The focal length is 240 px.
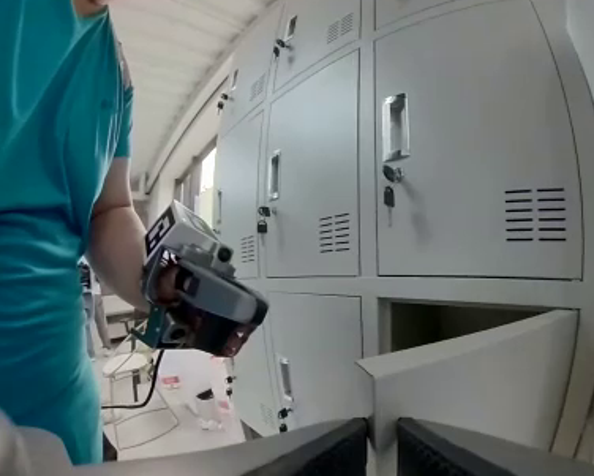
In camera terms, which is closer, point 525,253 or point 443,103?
point 525,253

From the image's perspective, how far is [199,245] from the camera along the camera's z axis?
30.1 centimetres

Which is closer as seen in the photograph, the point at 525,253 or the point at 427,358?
the point at 427,358

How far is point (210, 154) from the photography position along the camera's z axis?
3.259 metres

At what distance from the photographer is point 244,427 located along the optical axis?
655 millimetres

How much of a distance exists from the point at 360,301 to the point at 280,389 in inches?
12.72

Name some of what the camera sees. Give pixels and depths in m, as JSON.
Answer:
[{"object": "locker door", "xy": [482, 377], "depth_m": 0.086}]

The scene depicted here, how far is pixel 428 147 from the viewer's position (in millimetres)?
285

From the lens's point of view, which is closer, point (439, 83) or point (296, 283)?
point (439, 83)

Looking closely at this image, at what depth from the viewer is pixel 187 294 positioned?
0.239 meters

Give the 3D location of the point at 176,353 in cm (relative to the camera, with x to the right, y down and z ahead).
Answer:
(-92.5, 76.5, 163.3)

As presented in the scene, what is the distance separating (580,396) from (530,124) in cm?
32.1

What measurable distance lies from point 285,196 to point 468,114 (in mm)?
361

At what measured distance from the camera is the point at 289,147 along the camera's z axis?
0.523 metres

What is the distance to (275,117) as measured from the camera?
584mm

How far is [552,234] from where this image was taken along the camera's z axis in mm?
157

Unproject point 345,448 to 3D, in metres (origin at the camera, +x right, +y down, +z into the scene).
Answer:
(0.013, 0.083, 0.071)

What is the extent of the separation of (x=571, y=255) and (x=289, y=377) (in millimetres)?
536
